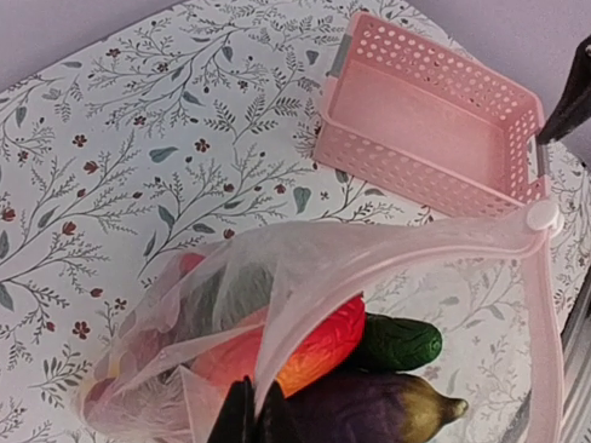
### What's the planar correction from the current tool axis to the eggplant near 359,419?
51 mm right; 94 mm down

